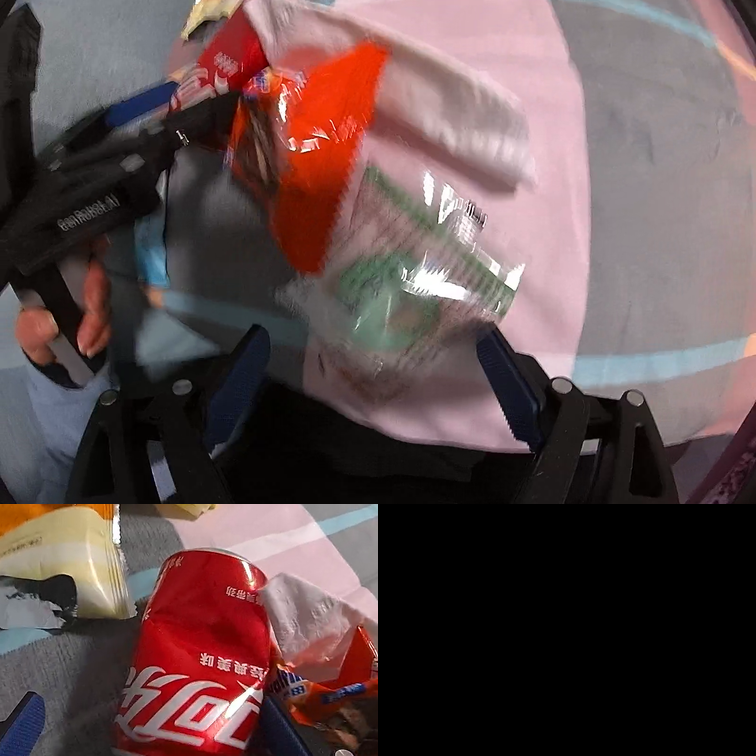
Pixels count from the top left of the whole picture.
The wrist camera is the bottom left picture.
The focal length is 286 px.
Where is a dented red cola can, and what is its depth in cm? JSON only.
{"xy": [199, 670], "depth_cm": 10.3}
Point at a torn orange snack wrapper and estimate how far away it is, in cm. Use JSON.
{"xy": [343, 708], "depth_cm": 9.6}
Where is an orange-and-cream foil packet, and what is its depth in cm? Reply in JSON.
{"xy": [27, 550], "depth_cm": 14.5}
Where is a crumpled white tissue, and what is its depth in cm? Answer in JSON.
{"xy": [311, 615], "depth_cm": 10.9}
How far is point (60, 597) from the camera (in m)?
0.14
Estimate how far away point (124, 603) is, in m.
0.15
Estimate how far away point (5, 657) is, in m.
0.14
